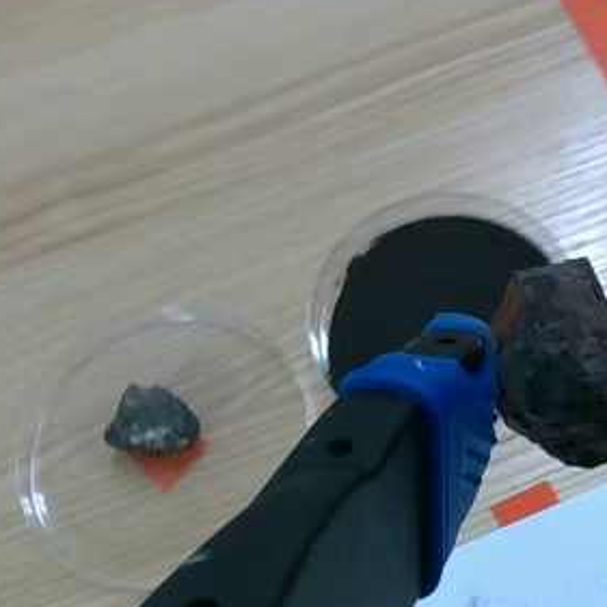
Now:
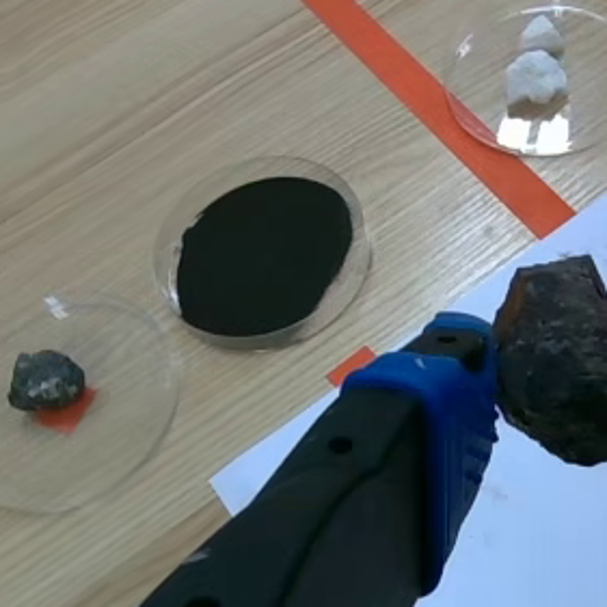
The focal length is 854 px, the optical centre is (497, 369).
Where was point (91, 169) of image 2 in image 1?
[255, 140]
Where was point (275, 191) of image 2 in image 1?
[472, 235]
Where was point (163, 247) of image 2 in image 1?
[321, 272]
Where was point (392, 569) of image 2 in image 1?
on the gripper
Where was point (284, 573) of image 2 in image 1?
on the gripper
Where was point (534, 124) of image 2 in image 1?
out of view
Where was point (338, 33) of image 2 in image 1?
[588, 40]
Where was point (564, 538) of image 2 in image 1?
out of view
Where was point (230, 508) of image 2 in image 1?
out of view
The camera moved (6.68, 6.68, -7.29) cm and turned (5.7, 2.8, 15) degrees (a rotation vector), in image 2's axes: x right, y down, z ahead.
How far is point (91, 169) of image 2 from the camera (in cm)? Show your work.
In image 1: (255, 140)
Lens distortion: small
Without the rotation = (255, 140) rotated by (-5.7, -2.8, -15) degrees = (174, 300)
Disparity in y = 300 − 169 = 131 px
Pixels from centre = 300 − 369 = -69 px
Depth = (focal length × move down − pixels from centre × move ahead) / disparity = (854 × 6.68 − (-69) × (-7.29)) / 131 = (5704.72 − 503.01) / 131 = 5201.71 / 131 = 39.7 cm
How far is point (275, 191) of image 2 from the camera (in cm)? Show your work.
In image 1: (472, 235)
Lens distortion: small
Without the rotation = (472, 235) rotated by (-5.7, -2.8, -15) degrees = (408, 336)
Disparity in y = 336 − 191 = 145 px
Pixels from centre = 336 − 369 = -33 px
Depth = (focal length × move down − pixels from centre × move ahead) / disparity = (854 × 6.68 − (-33) × (-7.29)) / 145 = (5704.72 − 240.57) / 145 = 5464.15 / 145 = 37.7 cm
